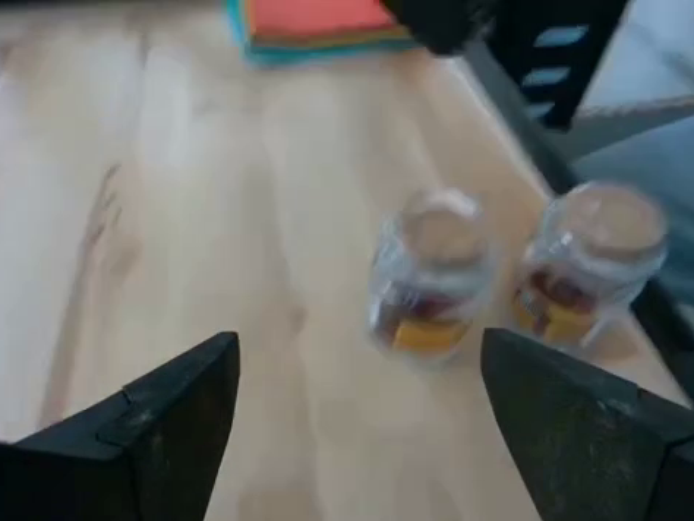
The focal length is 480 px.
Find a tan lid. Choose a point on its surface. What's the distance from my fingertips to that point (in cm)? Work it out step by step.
Where the fingertips would meet: pixel (356, 350), depth ≈ 11.0 cm
Tan lid: pixel (609, 217), depth ≈ 15.4 cm
Ahead = object depth - fingertip depth = 15.4 - 11.0 = 4.4 cm
Right of the fingertips ≈ 8.7 cm
Down from the fingertips ≈ -3.5 cm
Distance = √(ahead² + right² + down²) = √(4.4² + 8.7² + (-3.5)²) = 10.4 cm
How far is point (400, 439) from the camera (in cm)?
17.1
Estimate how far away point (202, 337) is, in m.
0.198
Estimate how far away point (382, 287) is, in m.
0.165
